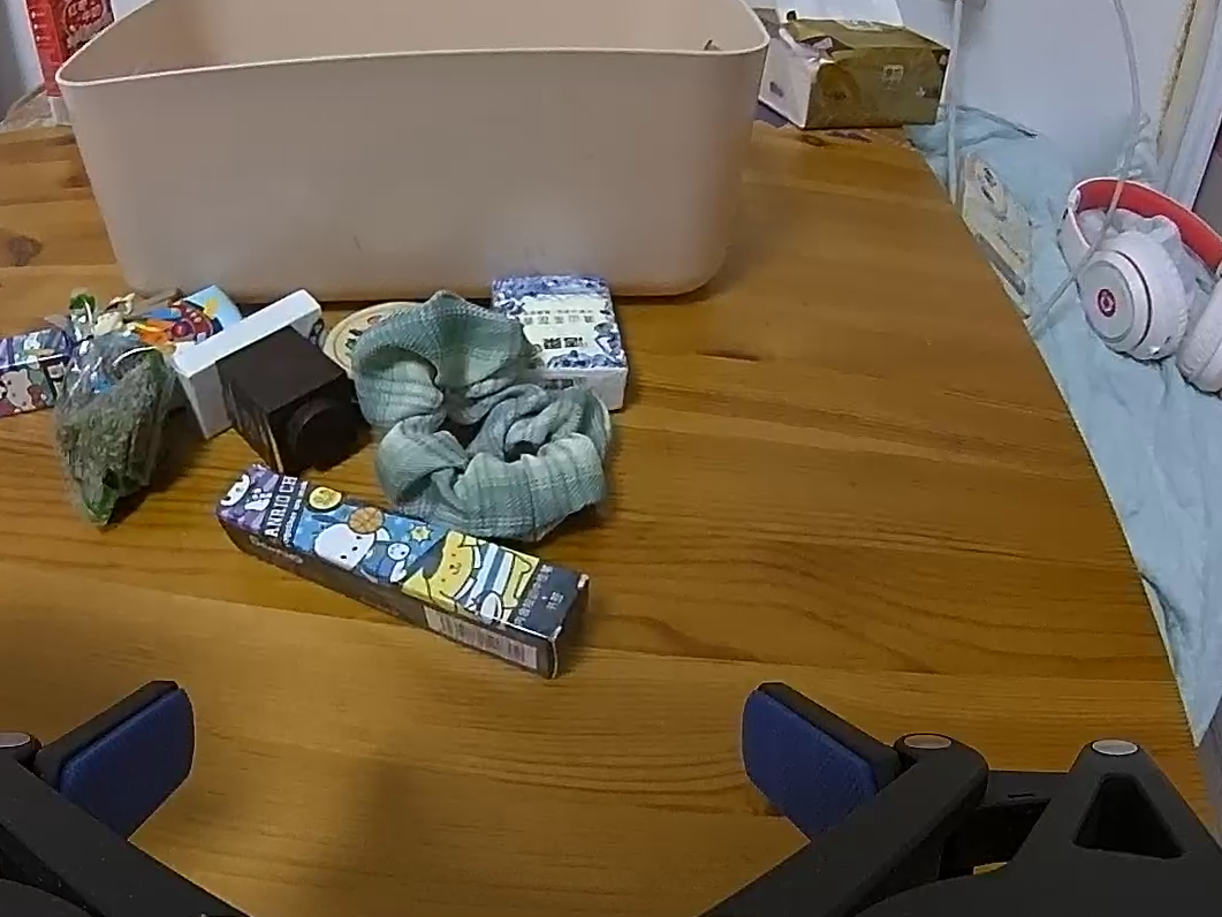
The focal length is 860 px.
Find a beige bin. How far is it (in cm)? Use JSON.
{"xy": [418, 142], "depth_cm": 29.4}
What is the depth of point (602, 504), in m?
0.279
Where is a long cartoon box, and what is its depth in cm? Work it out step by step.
Location: (401, 567)
Edges: (380, 607), (412, 520)
Apparent size = √((412 − 380)² + (607 − 520)²) = 93 px
Actual size ≈ 2.6 cm
Distance from the camera = focal length × actual size / apparent size = 860 × 2.6 / 93 = 24.0 cm
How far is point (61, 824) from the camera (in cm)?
7.0
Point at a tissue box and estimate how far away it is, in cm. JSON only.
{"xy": [856, 67], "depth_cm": 48.8}
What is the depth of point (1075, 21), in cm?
54.8
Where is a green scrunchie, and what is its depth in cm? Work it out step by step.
Location: (482, 418)
Edges: (375, 447), (588, 389)
Apparent size = √((588 − 375)² + (447 − 389)²) = 221 px
Actual size ≈ 7.3 cm
Distance from the camera = focal length × actual size / apparent size = 860 × 7.3 / 221 = 28.4 cm
